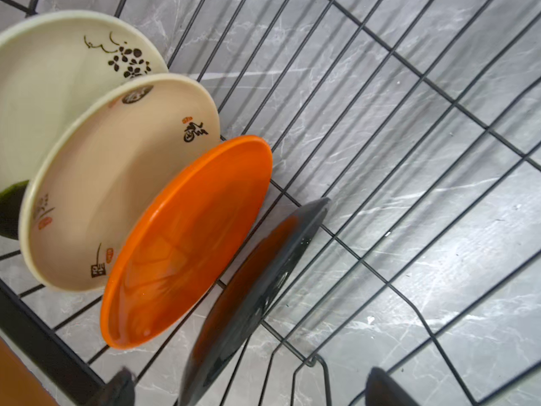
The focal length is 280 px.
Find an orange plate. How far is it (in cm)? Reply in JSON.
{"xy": [189, 233], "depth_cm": 18.7}
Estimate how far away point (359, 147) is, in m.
0.228
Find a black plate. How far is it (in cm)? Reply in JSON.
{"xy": [250, 291], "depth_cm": 12.1}
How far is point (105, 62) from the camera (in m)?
0.175
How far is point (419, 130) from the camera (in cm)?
21.4
